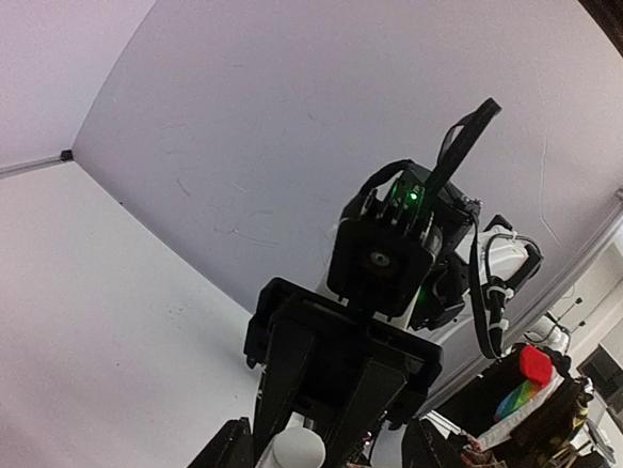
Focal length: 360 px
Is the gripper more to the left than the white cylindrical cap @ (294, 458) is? no
